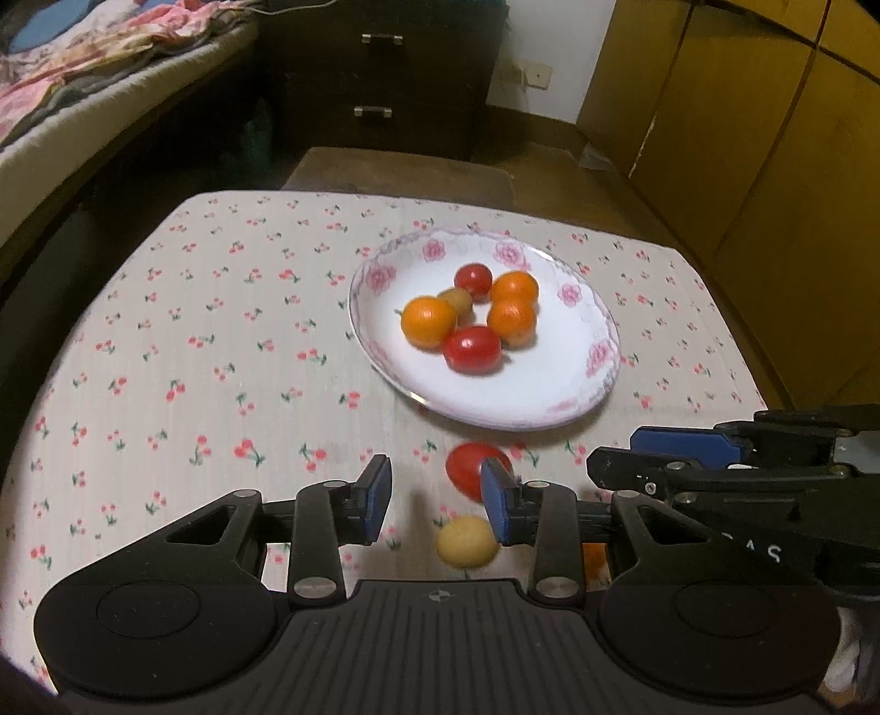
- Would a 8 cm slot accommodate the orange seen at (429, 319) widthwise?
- yes
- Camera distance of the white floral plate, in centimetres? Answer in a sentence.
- I'd estimate 27.5 cm.
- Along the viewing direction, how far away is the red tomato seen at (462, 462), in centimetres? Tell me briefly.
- Approximately 21.1 cm.
